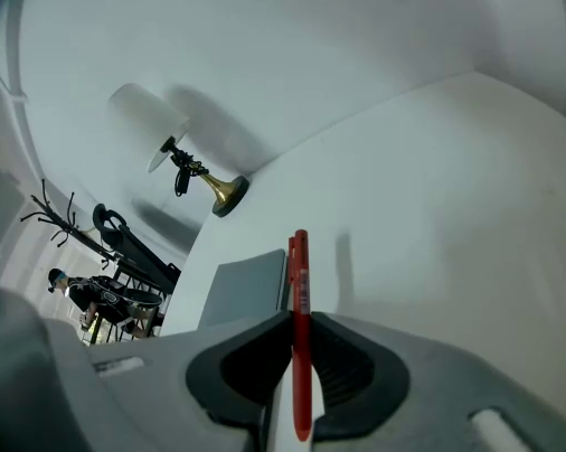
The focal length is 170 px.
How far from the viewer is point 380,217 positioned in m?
0.148

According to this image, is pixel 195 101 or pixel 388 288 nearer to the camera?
pixel 388 288

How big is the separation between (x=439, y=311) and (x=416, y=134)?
0.216m

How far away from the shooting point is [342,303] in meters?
0.130

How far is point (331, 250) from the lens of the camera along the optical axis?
0.168m

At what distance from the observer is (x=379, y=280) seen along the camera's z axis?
120mm

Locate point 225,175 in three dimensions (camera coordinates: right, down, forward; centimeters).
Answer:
(-18.8, -16.3, 52.6)

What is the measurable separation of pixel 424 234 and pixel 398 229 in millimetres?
23

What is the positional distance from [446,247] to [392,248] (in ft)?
0.147

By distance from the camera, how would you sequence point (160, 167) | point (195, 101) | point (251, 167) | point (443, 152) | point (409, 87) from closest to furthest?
point (443, 152) → point (409, 87) → point (195, 101) → point (251, 167) → point (160, 167)

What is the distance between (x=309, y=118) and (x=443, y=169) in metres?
0.303

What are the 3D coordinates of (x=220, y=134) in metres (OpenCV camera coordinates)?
(-0.170, -0.243, 0.413)

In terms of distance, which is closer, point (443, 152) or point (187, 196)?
point (443, 152)

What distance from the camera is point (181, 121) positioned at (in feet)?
1.010

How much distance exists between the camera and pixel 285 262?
0.584 feet

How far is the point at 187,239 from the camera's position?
1005 millimetres

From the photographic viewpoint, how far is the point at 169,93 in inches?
12.95

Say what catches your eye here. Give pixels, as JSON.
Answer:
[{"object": "red pen", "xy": [300, 310]}]
